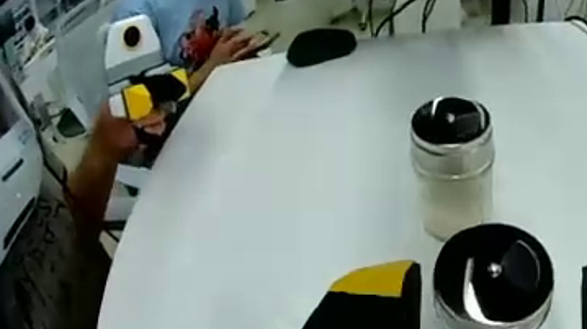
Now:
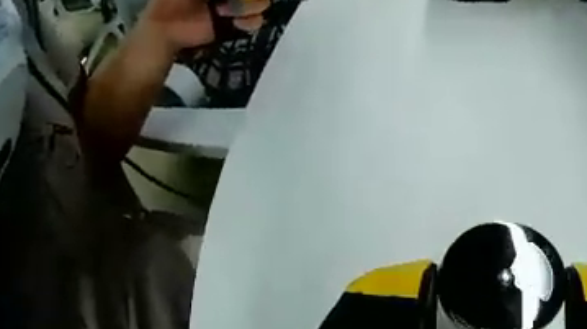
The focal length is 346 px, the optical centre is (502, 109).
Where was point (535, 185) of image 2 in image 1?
[305, 211]
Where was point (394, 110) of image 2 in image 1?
[225, 167]
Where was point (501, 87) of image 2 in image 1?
[308, 132]
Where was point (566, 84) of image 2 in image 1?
[375, 114]
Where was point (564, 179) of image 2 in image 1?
[335, 203]
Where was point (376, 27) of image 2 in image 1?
[235, 106]
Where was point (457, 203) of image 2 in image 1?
[241, 230]
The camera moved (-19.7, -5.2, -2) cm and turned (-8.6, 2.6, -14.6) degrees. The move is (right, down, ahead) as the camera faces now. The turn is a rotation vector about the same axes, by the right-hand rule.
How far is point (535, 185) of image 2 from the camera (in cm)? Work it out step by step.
Same point in image 1: (305, 211)
Lens distortion: too large to triangulate
Depth ≈ 24.7 cm
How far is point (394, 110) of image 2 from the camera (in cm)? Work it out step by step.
Same point in image 1: (225, 167)
Lens distortion: too large to triangulate
Depth ≈ 26.0 cm
